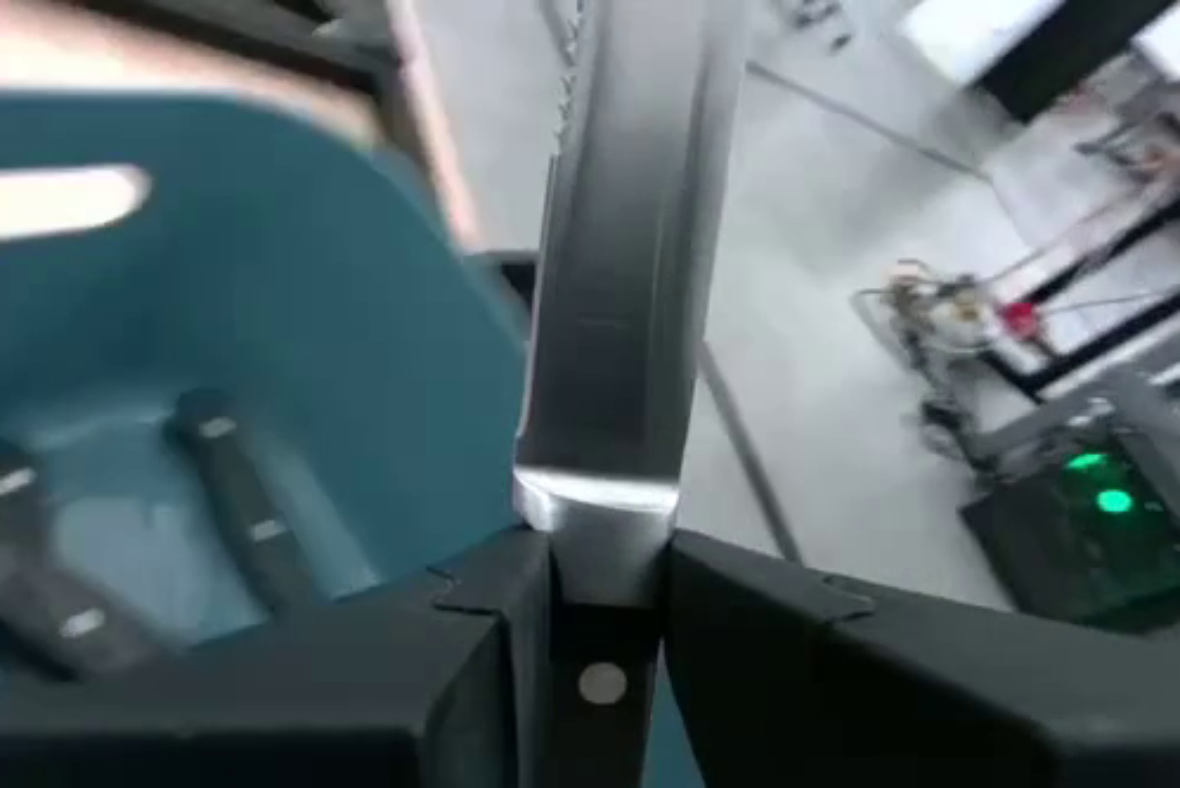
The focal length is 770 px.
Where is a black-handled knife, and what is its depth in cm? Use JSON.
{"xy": [251, 524], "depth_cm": 25.4}
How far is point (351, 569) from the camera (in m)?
0.273
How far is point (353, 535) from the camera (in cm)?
27.7
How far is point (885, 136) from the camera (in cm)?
409.2
